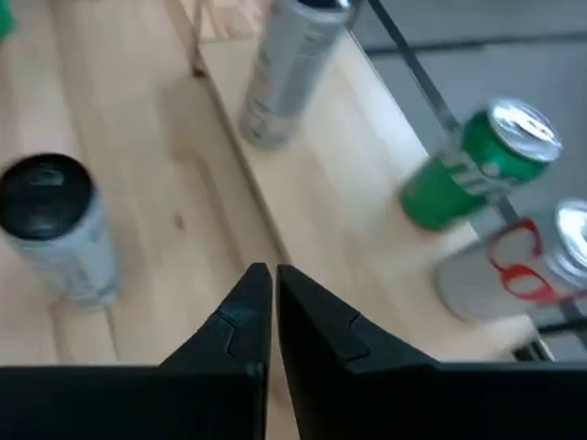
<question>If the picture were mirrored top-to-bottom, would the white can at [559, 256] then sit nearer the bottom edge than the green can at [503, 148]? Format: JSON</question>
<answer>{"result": "no"}</answer>
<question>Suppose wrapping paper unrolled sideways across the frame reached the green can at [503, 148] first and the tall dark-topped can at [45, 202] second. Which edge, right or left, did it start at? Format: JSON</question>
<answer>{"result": "right"}</answer>
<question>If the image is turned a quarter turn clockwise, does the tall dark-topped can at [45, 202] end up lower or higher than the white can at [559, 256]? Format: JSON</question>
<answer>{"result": "higher"}</answer>
